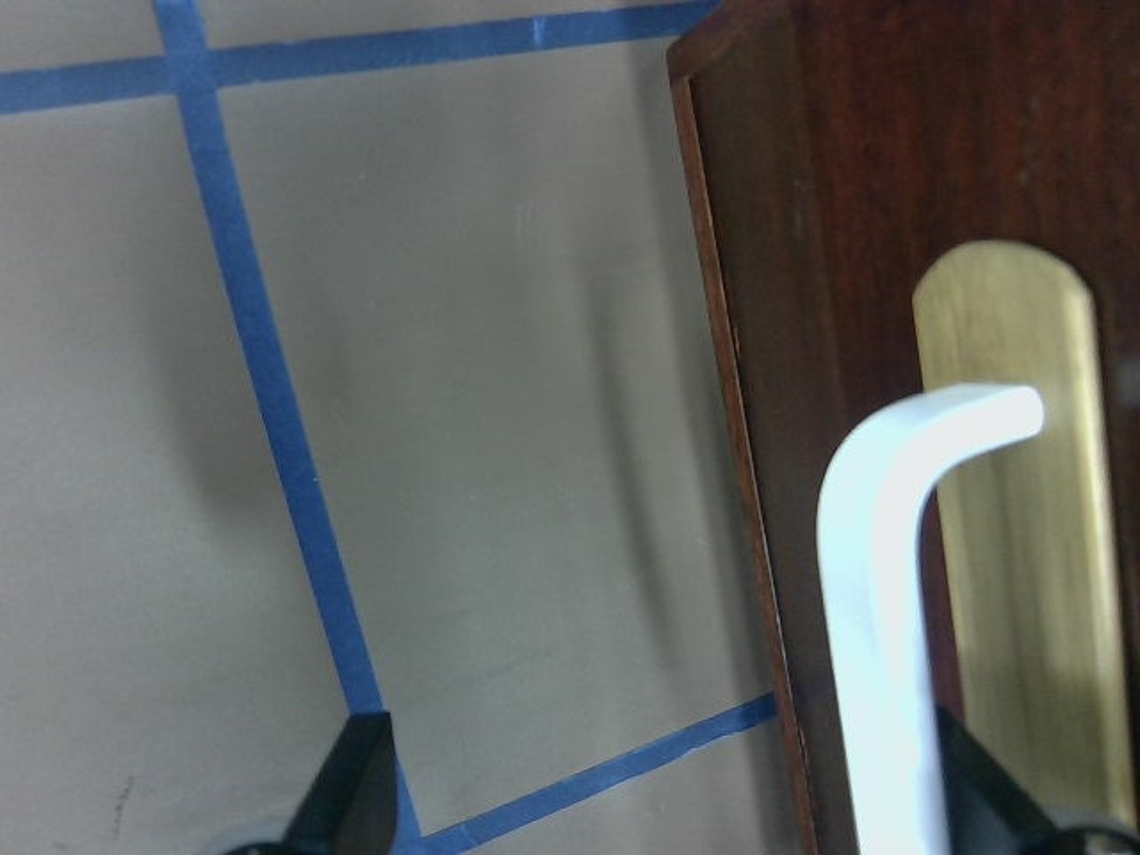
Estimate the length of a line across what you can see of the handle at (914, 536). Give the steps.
True span ≈ 7.5 cm
Endpoints: (853, 816), (948, 386)
Span in the image = √((948 − 853)² + (816 − 386)²) = 440 px
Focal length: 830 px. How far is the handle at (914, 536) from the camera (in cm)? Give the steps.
Distance = focal length × true span ÷ span in the image = 830 × 7.5 ÷ 440 = 14.1 cm
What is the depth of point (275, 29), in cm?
22.8
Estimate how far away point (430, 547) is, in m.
0.26
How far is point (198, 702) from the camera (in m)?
0.24
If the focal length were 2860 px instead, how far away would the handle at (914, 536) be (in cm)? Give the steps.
Distance = focal length × true span ÷ span in the image = 2860 × 7.5 ÷ 440 = 48.8 cm
